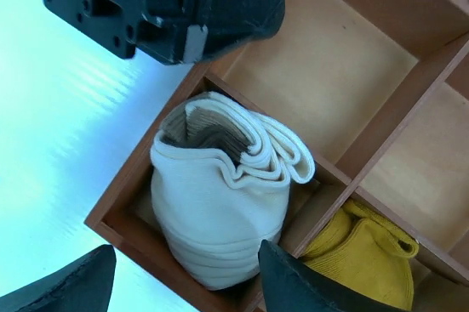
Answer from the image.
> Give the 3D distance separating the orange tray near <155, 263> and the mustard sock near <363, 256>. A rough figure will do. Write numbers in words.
ten centimetres
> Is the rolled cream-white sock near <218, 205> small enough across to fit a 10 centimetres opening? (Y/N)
Y
